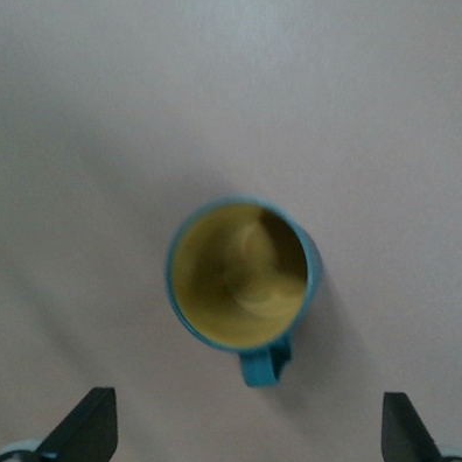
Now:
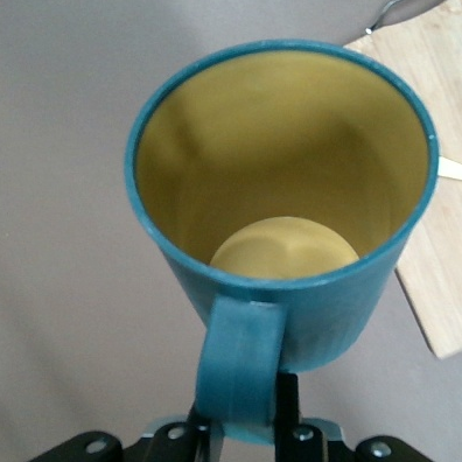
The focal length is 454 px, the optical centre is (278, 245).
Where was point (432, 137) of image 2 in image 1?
moved
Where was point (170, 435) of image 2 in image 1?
on the gripper
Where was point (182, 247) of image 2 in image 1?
moved
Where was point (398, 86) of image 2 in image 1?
moved
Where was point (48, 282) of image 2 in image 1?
[137, 211]
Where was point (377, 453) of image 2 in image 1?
on the gripper
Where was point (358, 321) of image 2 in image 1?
moved
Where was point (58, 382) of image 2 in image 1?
[168, 353]
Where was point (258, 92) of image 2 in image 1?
moved
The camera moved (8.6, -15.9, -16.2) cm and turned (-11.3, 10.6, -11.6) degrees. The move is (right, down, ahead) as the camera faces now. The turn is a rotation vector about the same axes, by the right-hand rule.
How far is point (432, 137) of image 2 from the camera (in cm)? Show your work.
In image 1: it moved, so can't triangulate
Depth ~ 12.3 cm
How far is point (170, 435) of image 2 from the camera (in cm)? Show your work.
In image 1: it moves with the camera, so can't triangulate
Depth ~ 11.7 cm
